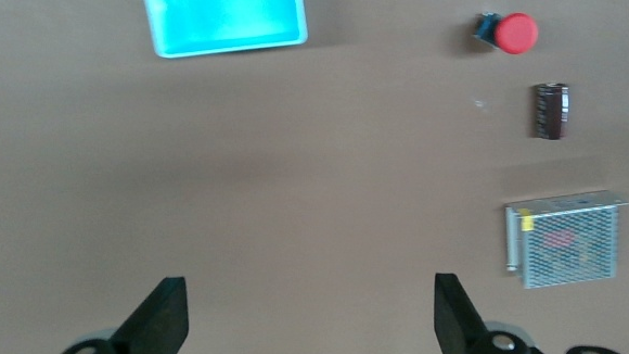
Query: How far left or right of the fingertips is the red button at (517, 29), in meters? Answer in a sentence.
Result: The left-right offset of the red button at (517, 29) with respect to the end effector is 0.178 m to the right.
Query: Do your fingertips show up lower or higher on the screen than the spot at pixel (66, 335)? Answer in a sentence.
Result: The fingertips are higher in the image.
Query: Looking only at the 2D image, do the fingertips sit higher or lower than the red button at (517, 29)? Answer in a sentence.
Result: The fingertips are lower in the 2D image.
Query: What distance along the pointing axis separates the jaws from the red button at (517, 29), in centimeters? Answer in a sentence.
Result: Measured along the approach axis, the fingertips are short of the red button at (517, 29) by 24.3 cm.
